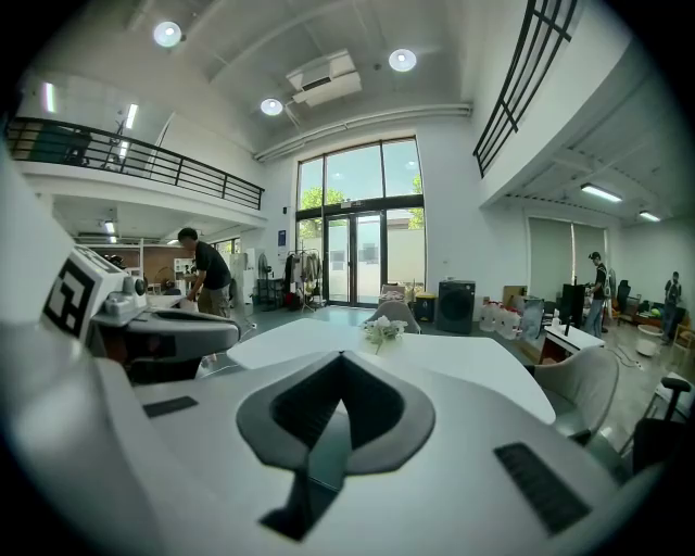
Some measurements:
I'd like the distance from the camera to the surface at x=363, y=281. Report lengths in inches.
about 165.0 in
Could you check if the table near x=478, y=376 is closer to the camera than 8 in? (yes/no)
no
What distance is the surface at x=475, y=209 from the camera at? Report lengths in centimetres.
about 290.5 cm
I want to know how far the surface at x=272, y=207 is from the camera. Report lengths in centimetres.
about 489.4 cm
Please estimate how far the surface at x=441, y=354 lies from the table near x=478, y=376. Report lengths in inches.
about 7.5 in
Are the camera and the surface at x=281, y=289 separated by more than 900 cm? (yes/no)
no
